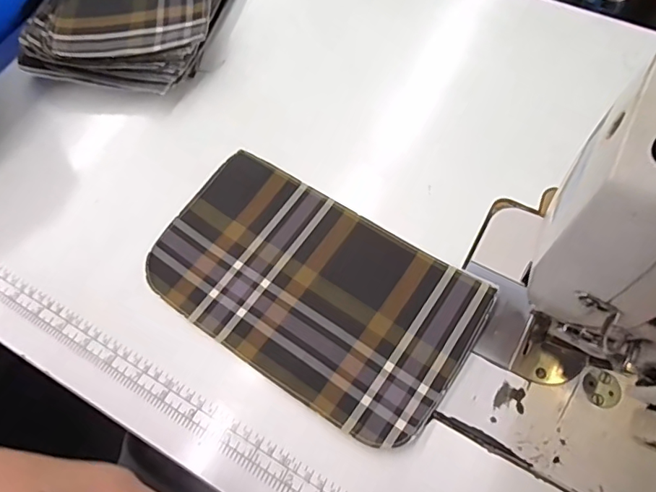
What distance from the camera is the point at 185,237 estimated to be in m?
0.40

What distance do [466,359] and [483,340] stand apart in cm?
2.0

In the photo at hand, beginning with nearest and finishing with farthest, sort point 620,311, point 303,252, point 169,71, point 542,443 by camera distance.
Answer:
1. point 620,311
2. point 542,443
3. point 303,252
4. point 169,71

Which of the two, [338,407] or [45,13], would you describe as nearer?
[338,407]

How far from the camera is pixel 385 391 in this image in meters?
0.34

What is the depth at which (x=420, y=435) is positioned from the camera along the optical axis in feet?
1.08

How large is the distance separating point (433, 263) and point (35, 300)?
31.6 centimetres

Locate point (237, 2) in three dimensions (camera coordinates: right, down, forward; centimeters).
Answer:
(-9.6, -25.9, 52.0)

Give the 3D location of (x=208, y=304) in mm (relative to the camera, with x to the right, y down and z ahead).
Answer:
(-92, 46, 378)

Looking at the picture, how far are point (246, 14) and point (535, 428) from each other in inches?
18.68

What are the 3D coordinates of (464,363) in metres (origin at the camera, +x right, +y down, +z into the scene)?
(0.097, 0.084, 0.348)

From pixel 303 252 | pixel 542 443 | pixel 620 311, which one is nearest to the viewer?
pixel 620 311

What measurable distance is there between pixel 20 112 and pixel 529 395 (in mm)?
510

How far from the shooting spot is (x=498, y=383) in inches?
13.43

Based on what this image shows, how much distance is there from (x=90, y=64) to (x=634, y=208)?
1.510 ft

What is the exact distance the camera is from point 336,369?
35.1 cm

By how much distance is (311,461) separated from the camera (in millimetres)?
328

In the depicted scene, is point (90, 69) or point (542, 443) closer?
point (542, 443)

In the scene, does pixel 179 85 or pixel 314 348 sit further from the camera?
pixel 179 85

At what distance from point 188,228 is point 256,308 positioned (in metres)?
0.09

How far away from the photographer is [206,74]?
18.85 inches

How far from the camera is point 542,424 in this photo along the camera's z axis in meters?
0.33

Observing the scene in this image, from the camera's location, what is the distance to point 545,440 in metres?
0.32
